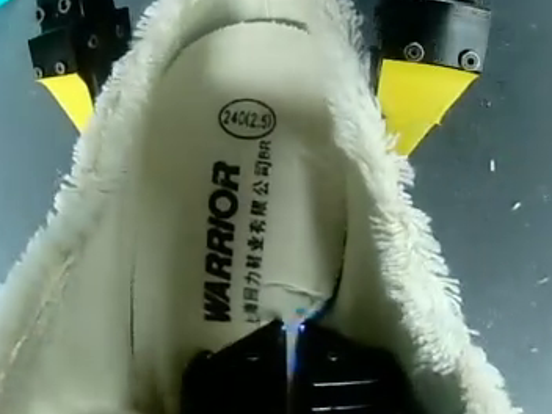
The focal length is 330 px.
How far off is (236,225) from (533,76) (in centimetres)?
13.0

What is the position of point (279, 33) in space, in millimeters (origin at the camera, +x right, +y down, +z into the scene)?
(1, -49, 86)

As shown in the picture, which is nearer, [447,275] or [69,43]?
[69,43]

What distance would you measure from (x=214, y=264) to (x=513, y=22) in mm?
151

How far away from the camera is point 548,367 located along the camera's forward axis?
0.103 meters

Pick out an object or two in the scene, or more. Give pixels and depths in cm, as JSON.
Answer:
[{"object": "insole", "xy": [237, 245], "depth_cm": 10.0}]

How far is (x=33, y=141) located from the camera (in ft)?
0.427

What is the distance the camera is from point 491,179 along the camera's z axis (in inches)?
4.07

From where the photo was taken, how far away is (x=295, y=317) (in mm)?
103

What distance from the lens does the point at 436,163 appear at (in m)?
0.106

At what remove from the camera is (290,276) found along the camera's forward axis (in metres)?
0.101

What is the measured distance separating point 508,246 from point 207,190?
0.366 feet

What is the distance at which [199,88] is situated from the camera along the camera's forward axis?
0.092 m

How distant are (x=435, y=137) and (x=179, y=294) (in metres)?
0.101

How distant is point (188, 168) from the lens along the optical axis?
0.097 m

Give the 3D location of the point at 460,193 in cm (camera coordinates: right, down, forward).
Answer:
(6.6, -0.5, 10.6)

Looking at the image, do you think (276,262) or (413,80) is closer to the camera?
(413,80)

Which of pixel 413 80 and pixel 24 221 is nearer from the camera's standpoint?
pixel 413 80
